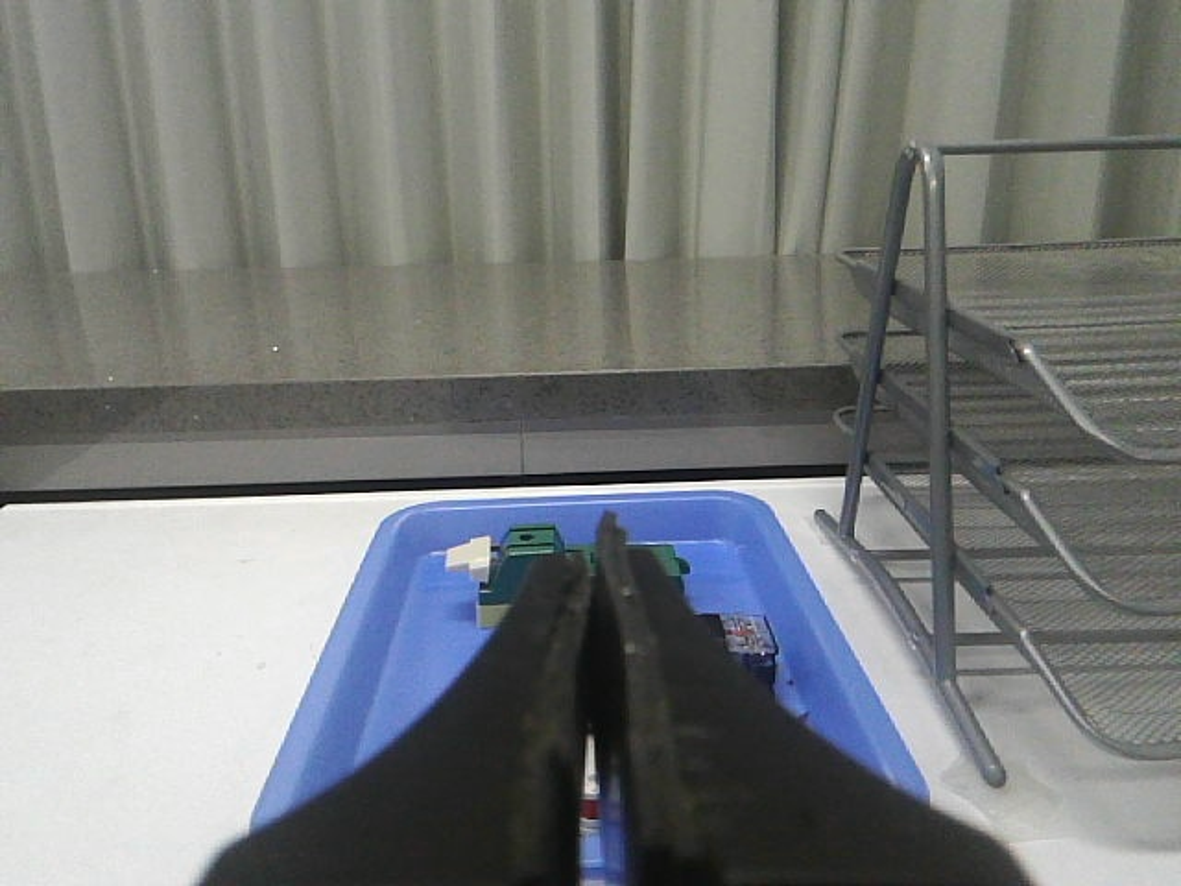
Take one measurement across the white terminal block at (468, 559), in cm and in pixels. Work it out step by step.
Actual span ≈ 2.8 cm
Edge pixels: (445, 559), (491, 559)
Apparent span = 491 − 445 = 46 px
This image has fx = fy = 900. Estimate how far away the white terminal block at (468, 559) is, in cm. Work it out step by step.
Distance from the camera = focal length × actual span ÷ apparent span = 900 × 2.8 ÷ 46 = 54.8 cm
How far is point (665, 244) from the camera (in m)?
1.31
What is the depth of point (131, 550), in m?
0.65
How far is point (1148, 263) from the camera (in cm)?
64.8
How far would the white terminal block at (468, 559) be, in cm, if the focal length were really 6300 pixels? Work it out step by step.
Distance from the camera = focal length × actual span ÷ apparent span = 6300 × 2.8 ÷ 46 = 383.5 cm
